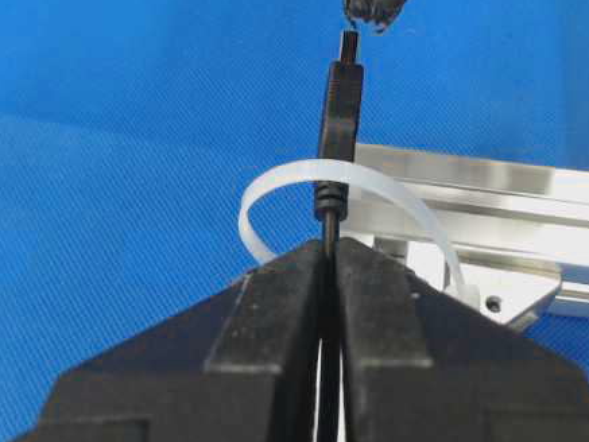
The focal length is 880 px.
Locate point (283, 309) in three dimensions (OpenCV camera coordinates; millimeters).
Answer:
(-1, 12, 115)

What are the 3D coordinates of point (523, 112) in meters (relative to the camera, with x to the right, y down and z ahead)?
(0.072, -0.034, 0.273)

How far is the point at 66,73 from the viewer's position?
0.910ft

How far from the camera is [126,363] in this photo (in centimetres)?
9.8

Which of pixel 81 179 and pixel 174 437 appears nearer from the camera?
pixel 174 437

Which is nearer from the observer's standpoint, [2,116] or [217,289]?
[217,289]

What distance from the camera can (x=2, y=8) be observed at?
0.29 metres

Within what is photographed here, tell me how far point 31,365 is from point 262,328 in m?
0.13

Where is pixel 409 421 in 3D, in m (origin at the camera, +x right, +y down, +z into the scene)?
(0.011, 0.019, 0.083)

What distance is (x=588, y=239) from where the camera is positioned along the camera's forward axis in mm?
210

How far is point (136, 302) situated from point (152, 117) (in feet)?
0.21

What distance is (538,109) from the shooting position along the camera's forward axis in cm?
27.4

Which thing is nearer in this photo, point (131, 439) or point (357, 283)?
point (131, 439)

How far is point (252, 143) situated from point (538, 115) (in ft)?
0.29

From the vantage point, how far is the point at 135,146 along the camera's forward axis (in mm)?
262

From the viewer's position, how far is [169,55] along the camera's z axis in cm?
28.2

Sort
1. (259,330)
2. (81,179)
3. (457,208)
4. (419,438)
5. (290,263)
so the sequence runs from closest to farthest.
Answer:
(419,438) → (259,330) → (290,263) → (457,208) → (81,179)

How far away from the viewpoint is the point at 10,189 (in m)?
0.25

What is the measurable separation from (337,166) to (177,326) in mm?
51

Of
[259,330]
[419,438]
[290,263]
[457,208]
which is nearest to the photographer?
[419,438]

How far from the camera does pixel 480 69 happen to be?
11.12 inches

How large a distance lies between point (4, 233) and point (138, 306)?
45 millimetres

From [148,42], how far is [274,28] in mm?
41
